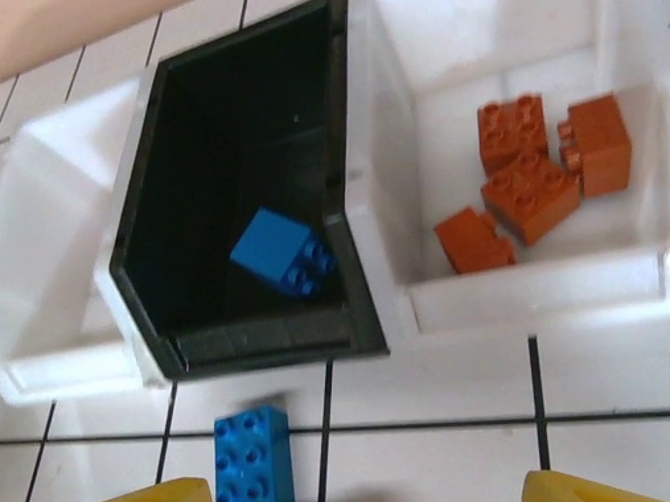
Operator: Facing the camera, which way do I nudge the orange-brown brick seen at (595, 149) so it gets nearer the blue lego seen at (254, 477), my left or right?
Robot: right
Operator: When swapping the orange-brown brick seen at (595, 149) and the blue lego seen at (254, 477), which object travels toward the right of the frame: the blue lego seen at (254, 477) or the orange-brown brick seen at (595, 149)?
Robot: the blue lego
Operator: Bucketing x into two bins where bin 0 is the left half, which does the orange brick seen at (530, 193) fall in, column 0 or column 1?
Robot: column 1
